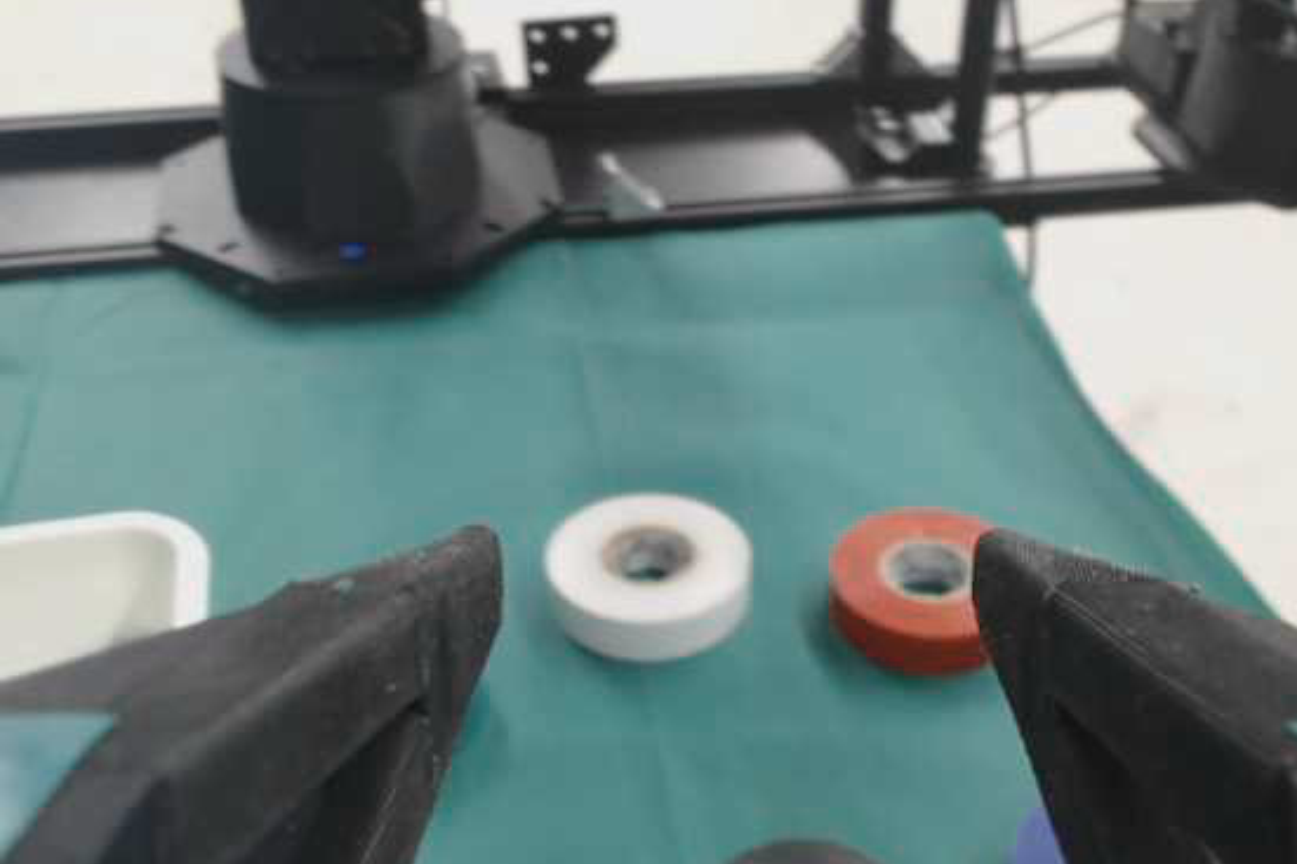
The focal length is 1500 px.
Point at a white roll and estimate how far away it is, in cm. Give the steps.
Pixel: (650, 570)
Opposite edges: (547, 577), (749, 577)
Span in pixels = 749 − 547 = 202 px
Physical span ≈ 7.5 cm
Distance = focal length × physical span / span in pixels = 1500 × 7.5 / 202 = 55.7 cm
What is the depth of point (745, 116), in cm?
94.6
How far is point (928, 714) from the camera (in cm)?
53.2
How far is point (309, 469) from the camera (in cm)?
63.4
